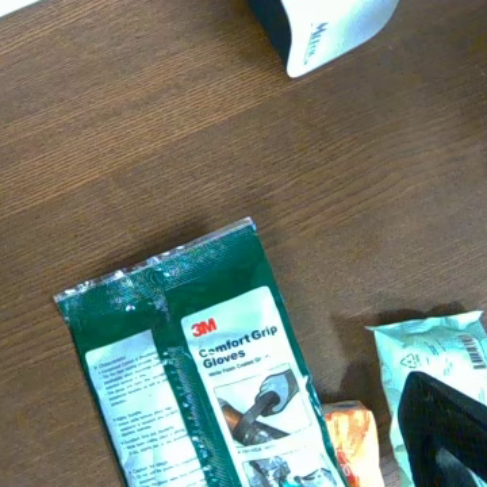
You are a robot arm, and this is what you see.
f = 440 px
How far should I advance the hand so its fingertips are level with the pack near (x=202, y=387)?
~0.134 meters

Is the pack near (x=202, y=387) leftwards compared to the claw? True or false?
False

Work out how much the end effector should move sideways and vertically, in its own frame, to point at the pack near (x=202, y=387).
0.010 meters to the right and 0.126 meters down

